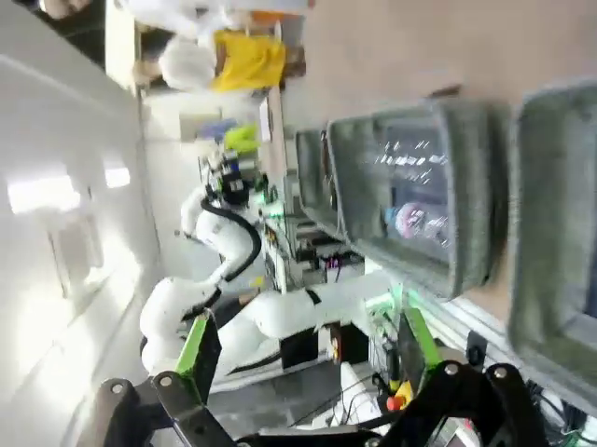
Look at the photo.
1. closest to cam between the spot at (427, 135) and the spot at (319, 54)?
It looks like the spot at (427, 135) is nearer.
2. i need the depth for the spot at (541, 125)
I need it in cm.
Roughly 21.5 cm from the viewpoint.
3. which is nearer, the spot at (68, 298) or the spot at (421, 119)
The spot at (421, 119), I think.
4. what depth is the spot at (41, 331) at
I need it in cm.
About 179.9 cm.
